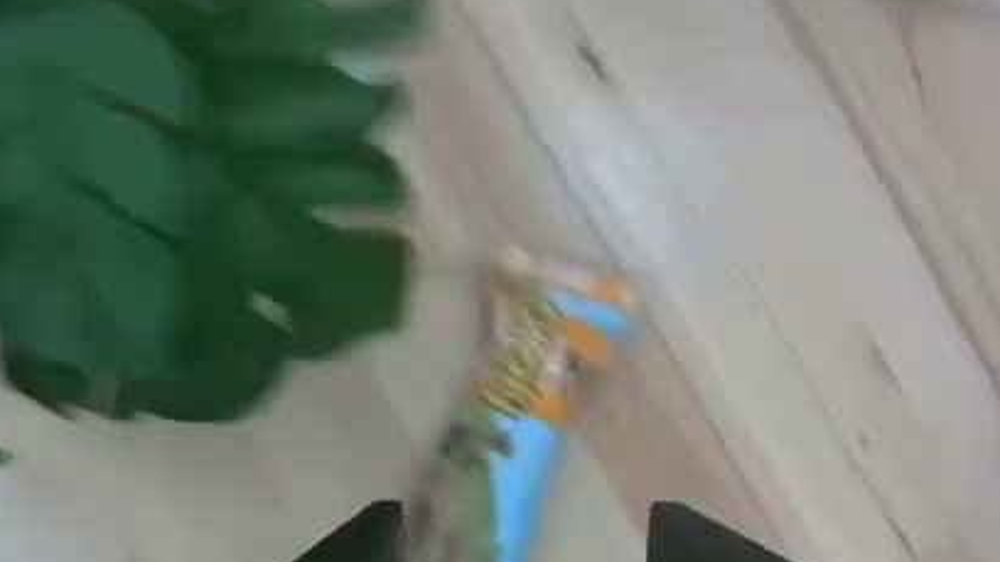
Operator: From the wrist camera view, is the potted plant on the gripper's left side?
[1] No
[2] Yes
Robot: 2
Operator: Homework: given the wrist camera view, must the robot's hand move up or down to point directly at the potted plant?
[1] down
[2] up
Robot: 2
